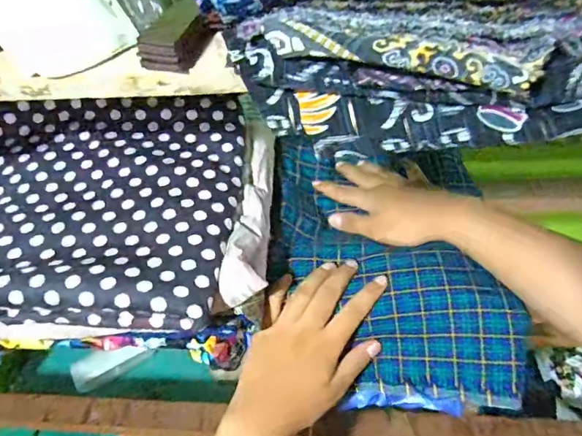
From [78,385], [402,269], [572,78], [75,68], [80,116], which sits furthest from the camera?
[78,385]

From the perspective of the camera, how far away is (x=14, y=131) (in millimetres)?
453

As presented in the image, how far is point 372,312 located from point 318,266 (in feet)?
0.21

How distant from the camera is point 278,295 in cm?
40.8

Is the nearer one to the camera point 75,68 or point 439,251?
point 75,68

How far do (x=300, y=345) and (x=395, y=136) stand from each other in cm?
20.2

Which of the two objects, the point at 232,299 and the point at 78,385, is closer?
the point at 232,299

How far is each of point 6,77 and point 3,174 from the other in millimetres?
145

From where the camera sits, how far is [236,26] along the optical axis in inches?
9.96

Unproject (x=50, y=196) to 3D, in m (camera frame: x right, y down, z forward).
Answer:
(-0.200, -0.018, 0.406)

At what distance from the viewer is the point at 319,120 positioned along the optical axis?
0.26 metres

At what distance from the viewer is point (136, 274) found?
1.104 feet

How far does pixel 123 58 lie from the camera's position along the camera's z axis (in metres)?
0.33

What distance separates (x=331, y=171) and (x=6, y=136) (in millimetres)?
316

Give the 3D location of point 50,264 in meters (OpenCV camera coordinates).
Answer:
(-0.172, 0.033, 0.349)

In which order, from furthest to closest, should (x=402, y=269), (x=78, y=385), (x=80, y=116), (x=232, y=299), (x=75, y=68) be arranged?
(x=78, y=385), (x=80, y=116), (x=402, y=269), (x=232, y=299), (x=75, y=68)

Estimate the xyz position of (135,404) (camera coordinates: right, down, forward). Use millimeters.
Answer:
(-202, 245, 628)

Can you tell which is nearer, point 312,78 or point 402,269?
point 312,78

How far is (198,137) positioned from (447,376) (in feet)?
1.00

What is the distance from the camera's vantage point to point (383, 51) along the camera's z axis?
219mm

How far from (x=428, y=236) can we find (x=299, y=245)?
117 millimetres

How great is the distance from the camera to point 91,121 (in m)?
0.46

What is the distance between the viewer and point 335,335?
0.39 m
